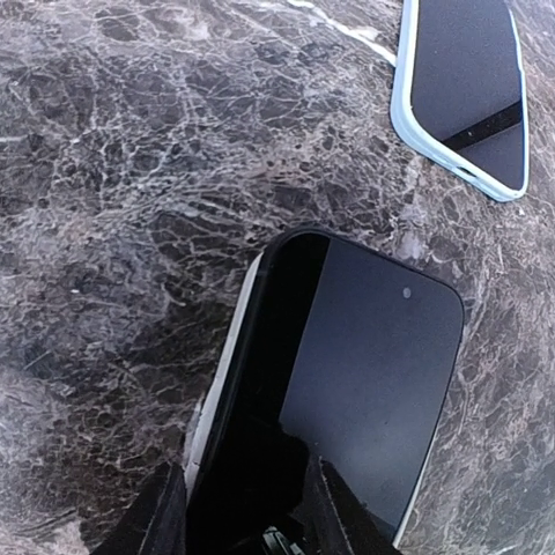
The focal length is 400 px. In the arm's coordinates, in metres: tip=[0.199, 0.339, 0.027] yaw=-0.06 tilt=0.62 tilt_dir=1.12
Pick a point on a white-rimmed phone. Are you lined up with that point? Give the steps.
White-rimmed phone: at (458, 103)
Going straight down, the gripper lands at: (244, 479)
Gap right in the image ≈ 0.093 m
Gap up in the image ≈ 0.129 m
Image right, in the arm's axes = (cos(yaw), sin(yaw)) = (cos(-0.06), sin(-0.06)) = (0.998, -0.060)
Image up, in the arm's axes = (-sin(yaw), cos(yaw)) = (0.060, 0.998)
Move = gap right * image right + gap up * image up = 0.093 * (0.998, -0.060) + 0.129 * (0.060, 0.998) = (0.101, 0.123) m
Goal = tip + move = (0.199, 0.339) + (0.101, 0.123) = (0.300, 0.462) m
Length of the move = sqrt(0.101^2 + 0.123^2) = 0.159 m
Lined up (within 0.02 m)? 0.159 >= 0.02, so no
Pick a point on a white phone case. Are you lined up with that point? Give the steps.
White phone case: at (407, 126)
Going straight down, the gripper lands at: (244, 479)
Gap right in the image ≈ 0.065 m
Gap up in the image ≈ 0.112 m
Image right, in the arm's axes = (cos(yaw), sin(yaw)) = (cos(-0.06), sin(-0.06)) = (0.998, -0.060)
Image up, in the arm's axes = (-sin(yaw), cos(yaw)) = (0.060, 0.998)
Move = gap right * image right + gap up * image up = 0.065 * (0.998, -0.060) + 0.112 * (0.060, 0.998) = (0.072, 0.108) m
Goal = tip + move = (0.199, 0.339) + (0.072, 0.108) = (0.271, 0.447) m
Length of the move = sqrt(0.072^2 + 0.108^2) = 0.130 m
Lined up (within 0.02 m)? 0.130 >= 0.02, so no
